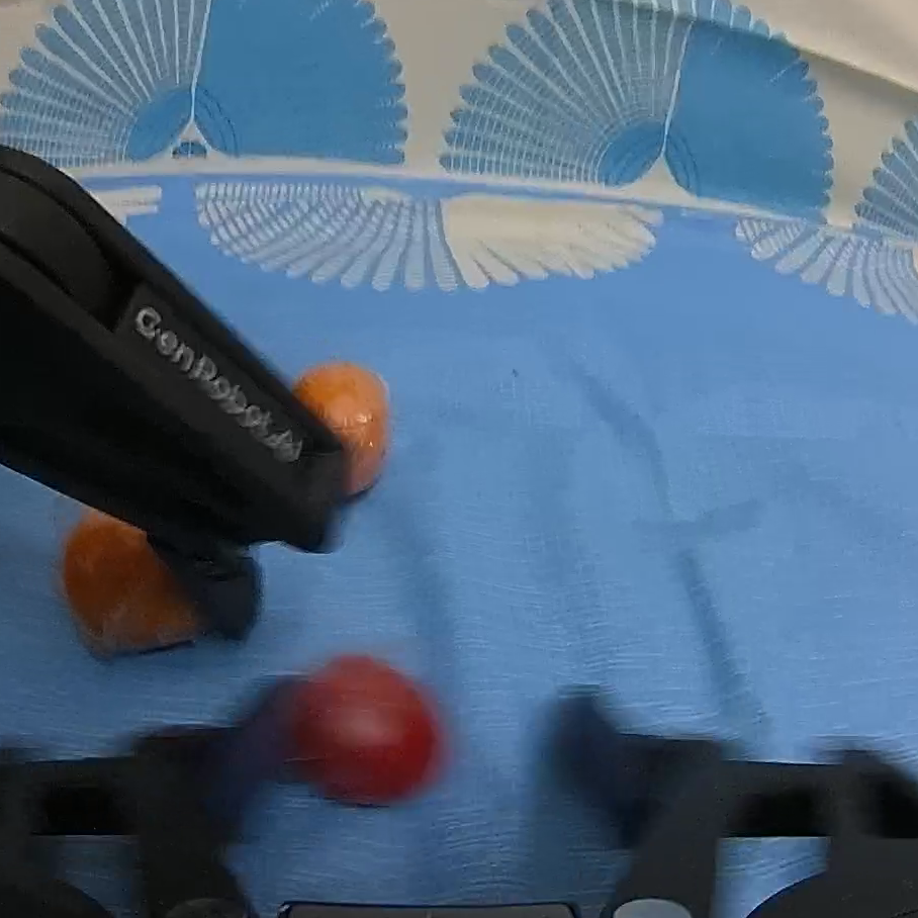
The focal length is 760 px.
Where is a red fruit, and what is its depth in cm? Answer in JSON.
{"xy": [367, 739], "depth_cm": 13.7}
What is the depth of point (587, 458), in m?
0.233
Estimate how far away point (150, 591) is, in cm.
15.9
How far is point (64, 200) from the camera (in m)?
0.081
